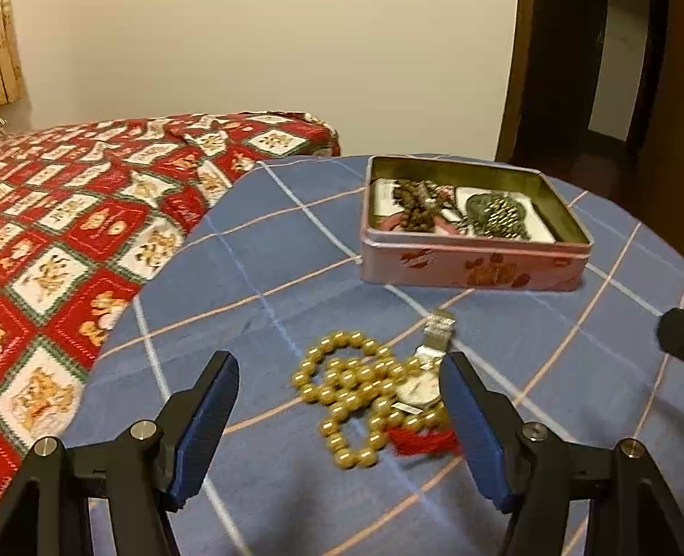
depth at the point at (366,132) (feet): 4.8
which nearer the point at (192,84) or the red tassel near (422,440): red tassel near (422,440)
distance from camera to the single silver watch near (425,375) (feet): 0.7
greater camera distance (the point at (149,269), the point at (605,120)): point at (605,120)
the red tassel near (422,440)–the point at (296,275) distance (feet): 0.5
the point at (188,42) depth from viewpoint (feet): 4.4
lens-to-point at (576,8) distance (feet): 5.9
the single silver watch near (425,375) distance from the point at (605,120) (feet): 11.1
